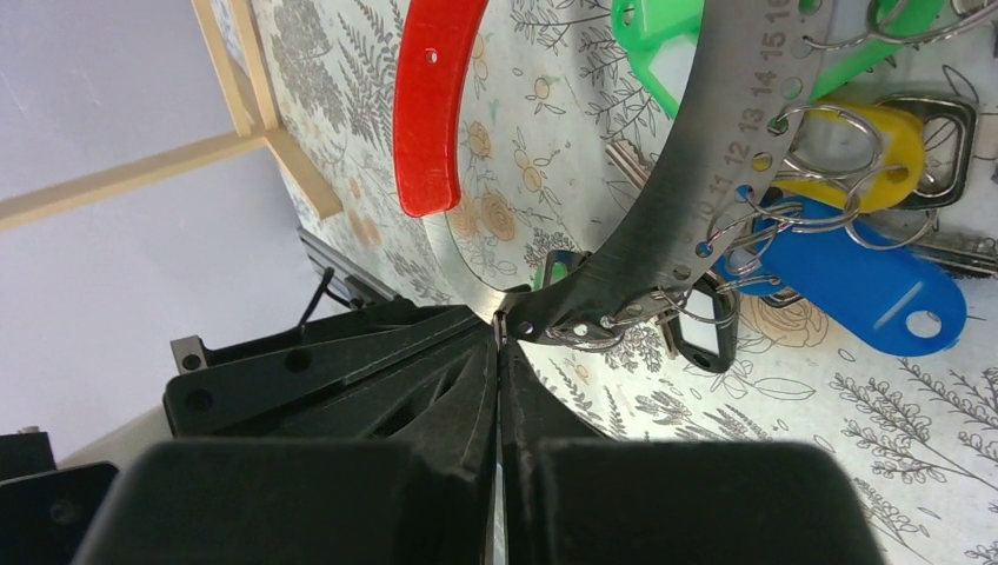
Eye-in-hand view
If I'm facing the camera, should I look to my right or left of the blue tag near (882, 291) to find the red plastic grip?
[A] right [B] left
[A] right
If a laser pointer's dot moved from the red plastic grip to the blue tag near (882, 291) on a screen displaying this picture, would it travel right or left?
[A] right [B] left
[A] right
